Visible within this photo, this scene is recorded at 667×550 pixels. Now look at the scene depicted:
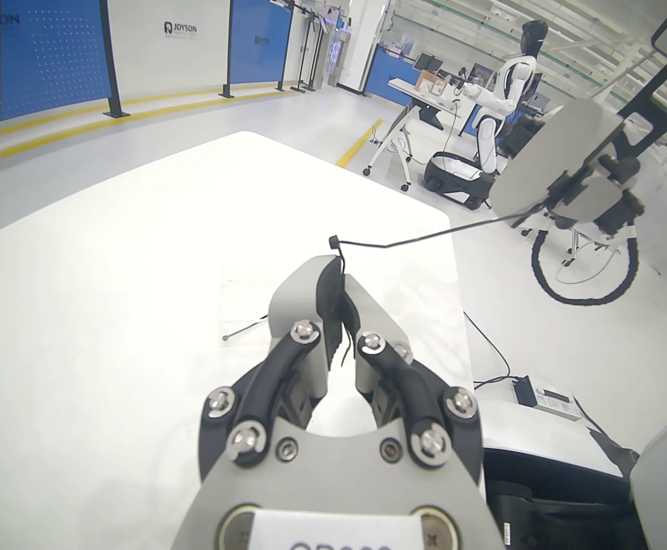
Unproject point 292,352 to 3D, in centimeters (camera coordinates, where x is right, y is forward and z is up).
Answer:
(-1.7, 8.7, -2.7)

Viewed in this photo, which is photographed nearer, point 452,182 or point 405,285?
point 405,285

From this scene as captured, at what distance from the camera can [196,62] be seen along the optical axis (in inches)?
87.68

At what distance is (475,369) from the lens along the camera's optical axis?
1134 millimetres

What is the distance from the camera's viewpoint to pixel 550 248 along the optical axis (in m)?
2.442

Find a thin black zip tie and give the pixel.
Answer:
[417,240]

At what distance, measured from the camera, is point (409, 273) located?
42.7 cm

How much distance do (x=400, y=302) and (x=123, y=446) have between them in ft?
1.087

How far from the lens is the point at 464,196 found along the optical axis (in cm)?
244.8

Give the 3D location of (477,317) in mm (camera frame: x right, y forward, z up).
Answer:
(792, 1429, -249)

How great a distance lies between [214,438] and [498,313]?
1.770 m

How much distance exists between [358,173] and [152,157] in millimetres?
1592

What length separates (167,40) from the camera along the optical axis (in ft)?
6.156

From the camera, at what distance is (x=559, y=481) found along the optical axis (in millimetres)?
546

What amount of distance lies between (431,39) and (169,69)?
16.568ft

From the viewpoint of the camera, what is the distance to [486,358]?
120.7 centimetres

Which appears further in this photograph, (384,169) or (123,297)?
(384,169)

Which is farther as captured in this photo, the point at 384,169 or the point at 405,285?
the point at 384,169
